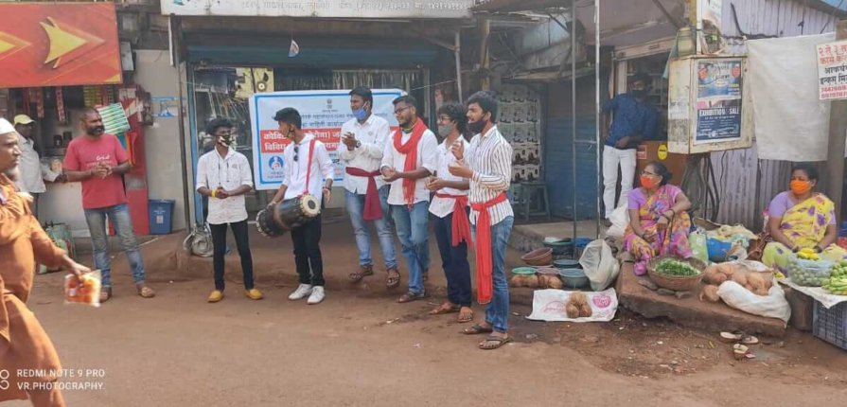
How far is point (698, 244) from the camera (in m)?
5.707
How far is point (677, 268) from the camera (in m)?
5.125
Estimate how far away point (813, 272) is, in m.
4.793
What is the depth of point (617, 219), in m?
6.355
